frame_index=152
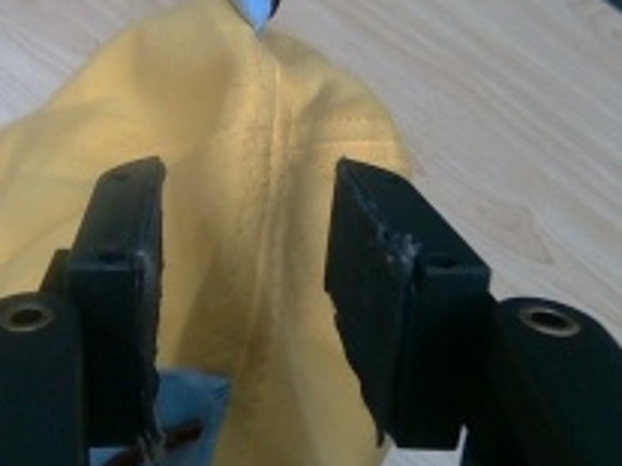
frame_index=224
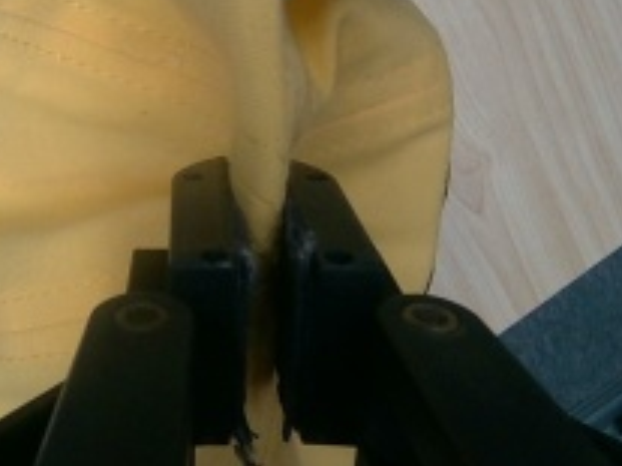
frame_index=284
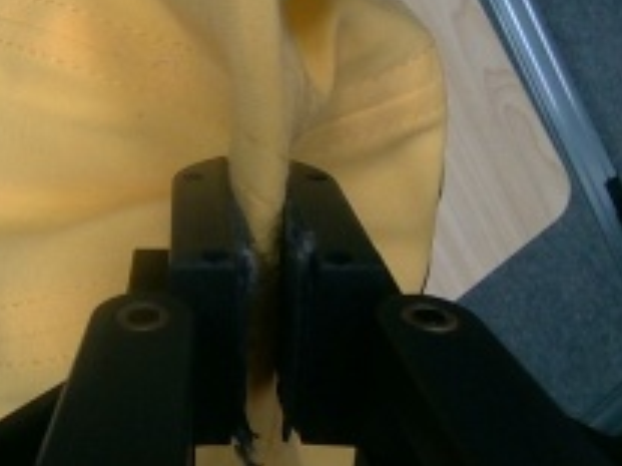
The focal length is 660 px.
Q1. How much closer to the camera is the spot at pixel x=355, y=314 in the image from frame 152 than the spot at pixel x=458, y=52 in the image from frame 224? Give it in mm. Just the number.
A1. 232

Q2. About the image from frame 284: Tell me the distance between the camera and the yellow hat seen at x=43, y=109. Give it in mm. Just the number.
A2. 138

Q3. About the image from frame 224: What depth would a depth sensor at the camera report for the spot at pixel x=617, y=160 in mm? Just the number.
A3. 375

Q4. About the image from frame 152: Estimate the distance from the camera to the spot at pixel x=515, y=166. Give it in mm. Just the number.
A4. 337

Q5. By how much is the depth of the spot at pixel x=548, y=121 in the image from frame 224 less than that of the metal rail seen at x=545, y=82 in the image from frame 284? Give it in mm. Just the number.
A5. 977

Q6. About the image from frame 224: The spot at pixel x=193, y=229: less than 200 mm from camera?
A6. yes

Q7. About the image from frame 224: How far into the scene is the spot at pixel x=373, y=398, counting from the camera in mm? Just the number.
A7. 79

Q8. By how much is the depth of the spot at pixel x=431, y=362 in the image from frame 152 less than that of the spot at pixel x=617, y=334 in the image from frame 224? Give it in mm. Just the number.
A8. 1204

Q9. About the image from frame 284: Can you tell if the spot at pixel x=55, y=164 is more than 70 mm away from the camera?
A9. yes

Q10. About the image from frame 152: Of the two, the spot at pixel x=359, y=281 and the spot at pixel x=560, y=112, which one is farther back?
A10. spot at pixel x=560, y=112

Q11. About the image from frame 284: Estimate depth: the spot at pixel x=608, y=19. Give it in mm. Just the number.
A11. 1397

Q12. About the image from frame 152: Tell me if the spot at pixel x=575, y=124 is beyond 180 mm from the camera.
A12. yes

